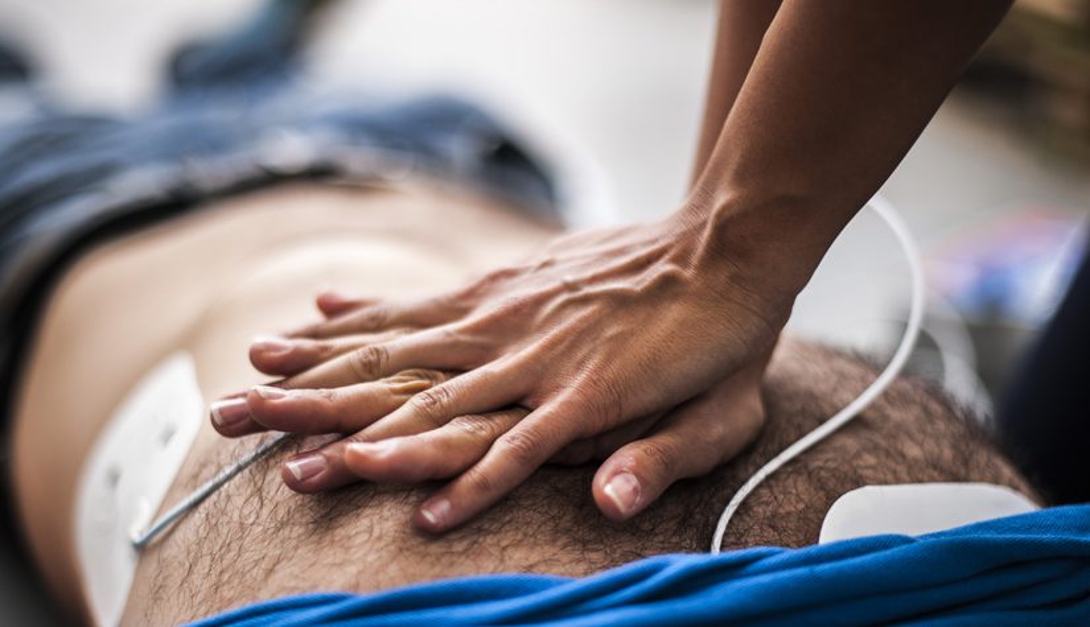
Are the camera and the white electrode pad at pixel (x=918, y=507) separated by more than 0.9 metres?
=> nope
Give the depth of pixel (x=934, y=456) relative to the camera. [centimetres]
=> approximately 54.0 centimetres
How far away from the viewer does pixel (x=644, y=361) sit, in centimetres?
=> approximately 48.1 centimetres
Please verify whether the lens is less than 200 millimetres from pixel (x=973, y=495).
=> nope
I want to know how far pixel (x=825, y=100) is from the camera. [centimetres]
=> approximately 45.3 centimetres
